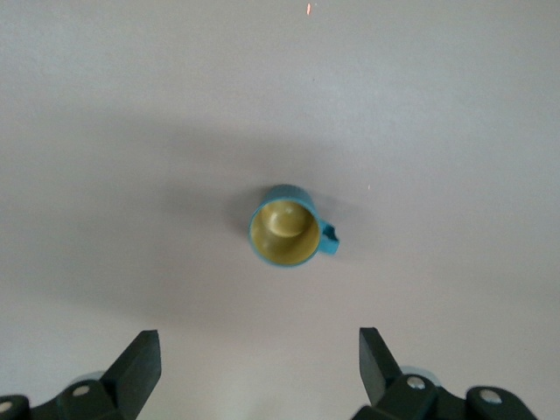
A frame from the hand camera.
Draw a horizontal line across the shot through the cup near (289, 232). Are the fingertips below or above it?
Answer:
below
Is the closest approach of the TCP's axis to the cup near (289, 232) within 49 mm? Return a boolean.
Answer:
true
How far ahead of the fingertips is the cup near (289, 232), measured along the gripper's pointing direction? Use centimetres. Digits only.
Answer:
30
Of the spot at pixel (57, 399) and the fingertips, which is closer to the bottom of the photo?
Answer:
the spot at pixel (57, 399)
